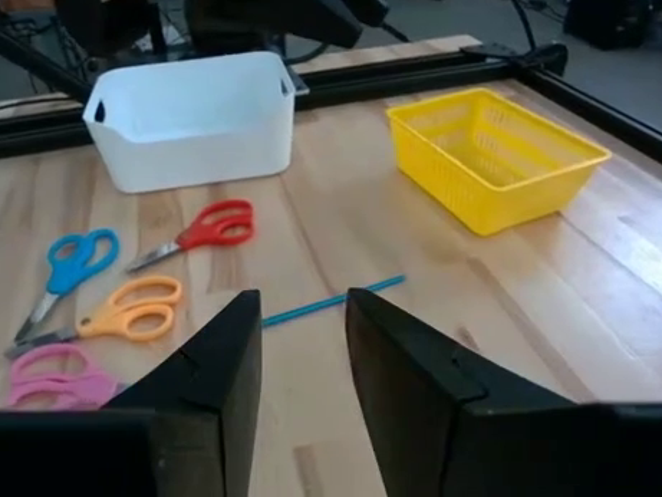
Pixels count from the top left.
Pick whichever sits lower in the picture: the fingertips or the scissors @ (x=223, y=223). the fingertips
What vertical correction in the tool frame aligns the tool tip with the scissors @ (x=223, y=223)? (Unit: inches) 3.1 inches down
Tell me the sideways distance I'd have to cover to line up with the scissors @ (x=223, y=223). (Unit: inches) 2.0 inches to the left
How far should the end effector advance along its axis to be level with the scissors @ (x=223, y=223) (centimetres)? 28.9 centimetres
